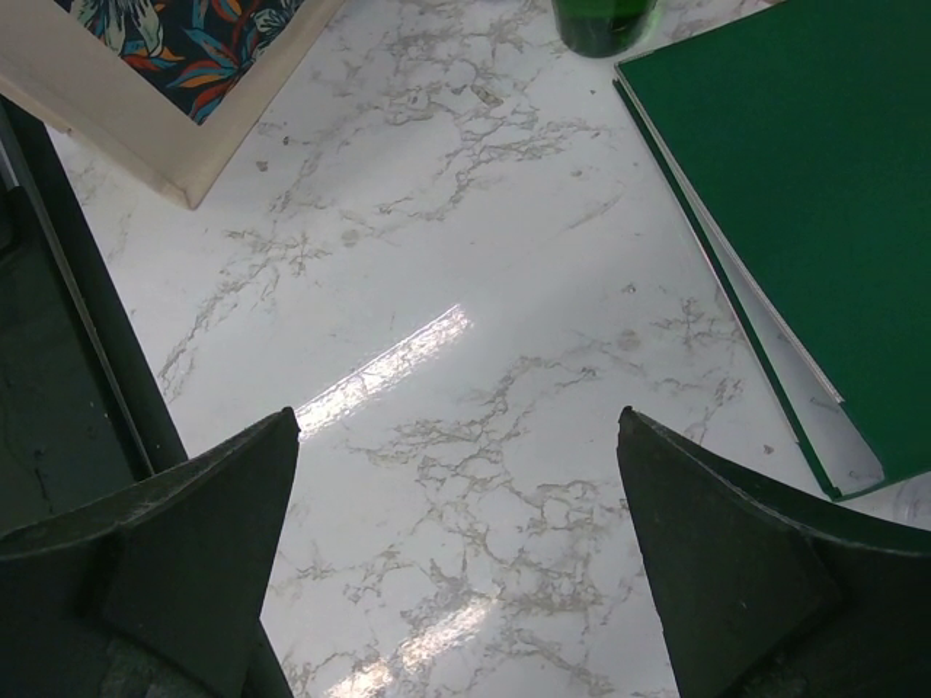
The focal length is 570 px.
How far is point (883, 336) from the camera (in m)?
0.256
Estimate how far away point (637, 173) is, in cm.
35.9
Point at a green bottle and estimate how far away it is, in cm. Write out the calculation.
Position in the image: (597, 28)
Edge pixels: (559, 29), (640, 29)
Size in the image = 640 - 559 = 81 px
True size ≈ 5.1 cm
Distance from the camera = focal length × true size / size in the image = 570 × 5.1 / 81 = 35.9 cm
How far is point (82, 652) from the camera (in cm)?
6.6
